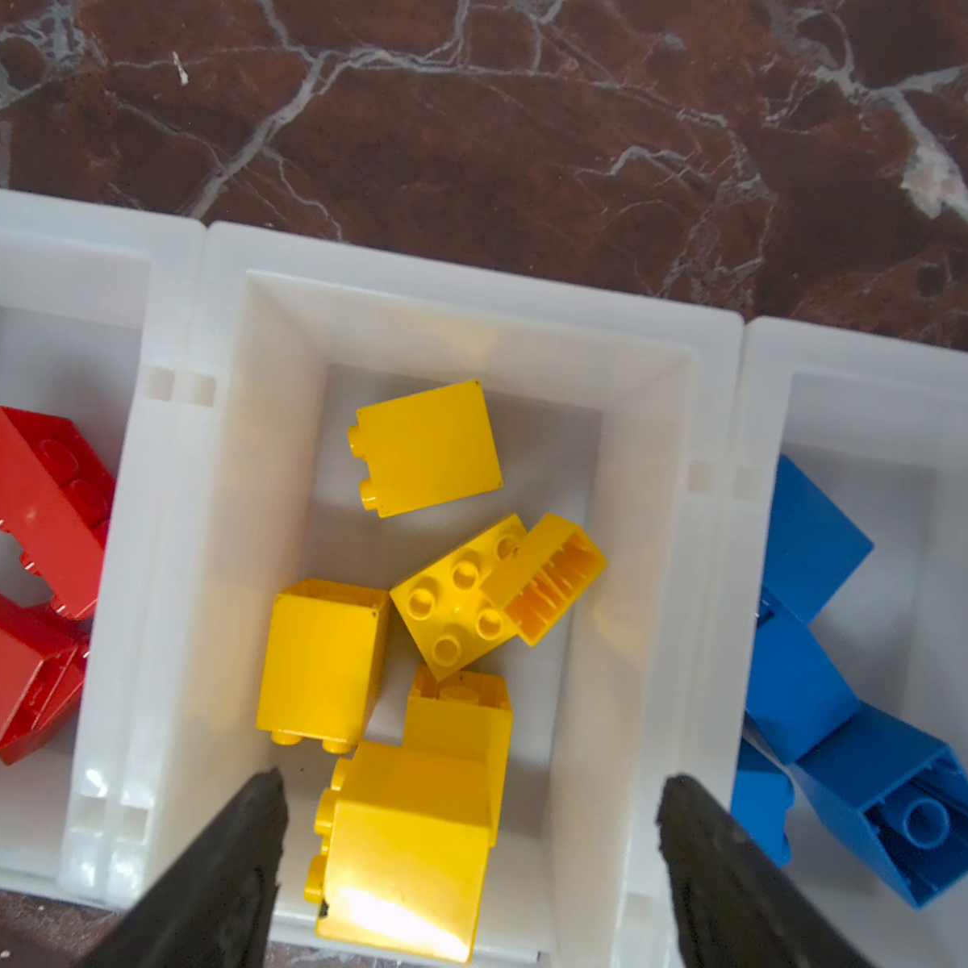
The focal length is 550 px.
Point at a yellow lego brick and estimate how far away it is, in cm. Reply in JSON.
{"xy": [423, 441], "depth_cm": 16.4}
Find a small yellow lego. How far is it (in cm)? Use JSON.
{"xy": [541, 579], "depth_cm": 15.2}
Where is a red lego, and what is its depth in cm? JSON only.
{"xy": [25, 455], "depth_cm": 16.6}
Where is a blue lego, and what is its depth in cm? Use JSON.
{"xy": [890, 794], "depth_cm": 16.0}
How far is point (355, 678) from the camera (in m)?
0.162
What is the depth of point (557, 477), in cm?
19.6
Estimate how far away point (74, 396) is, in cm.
19.7
